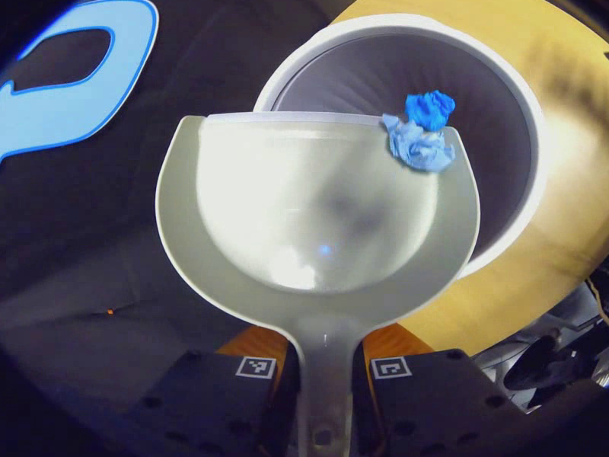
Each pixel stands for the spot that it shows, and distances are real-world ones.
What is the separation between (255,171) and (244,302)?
0.090 metres

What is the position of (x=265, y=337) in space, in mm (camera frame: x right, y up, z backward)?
(-20, -61, -107)

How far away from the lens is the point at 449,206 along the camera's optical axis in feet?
0.445

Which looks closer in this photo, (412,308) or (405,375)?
(405,375)

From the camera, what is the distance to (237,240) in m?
0.151

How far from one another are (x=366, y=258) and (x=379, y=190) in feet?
0.164

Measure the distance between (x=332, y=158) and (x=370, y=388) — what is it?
0.139 m

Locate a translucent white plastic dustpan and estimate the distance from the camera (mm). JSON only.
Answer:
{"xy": [317, 207], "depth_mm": 150}

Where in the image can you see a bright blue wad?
(431,108)

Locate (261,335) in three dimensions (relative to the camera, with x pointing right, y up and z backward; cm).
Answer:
(-2.2, -6.0, -11.0)

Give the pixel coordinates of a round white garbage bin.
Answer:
(524, 104)

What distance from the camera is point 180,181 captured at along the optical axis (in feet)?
0.454

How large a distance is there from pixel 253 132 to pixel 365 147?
0.244ft

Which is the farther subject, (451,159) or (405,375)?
(451,159)

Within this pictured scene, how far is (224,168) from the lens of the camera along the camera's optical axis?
151 millimetres

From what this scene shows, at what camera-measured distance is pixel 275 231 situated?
151mm

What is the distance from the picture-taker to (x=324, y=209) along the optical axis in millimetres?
150

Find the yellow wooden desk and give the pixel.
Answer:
(597, 139)

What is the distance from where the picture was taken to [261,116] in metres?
0.141

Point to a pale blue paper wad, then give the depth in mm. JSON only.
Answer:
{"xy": [420, 148], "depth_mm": 136}

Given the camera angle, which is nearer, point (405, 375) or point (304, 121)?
point (405, 375)

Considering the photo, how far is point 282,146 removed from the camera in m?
0.147
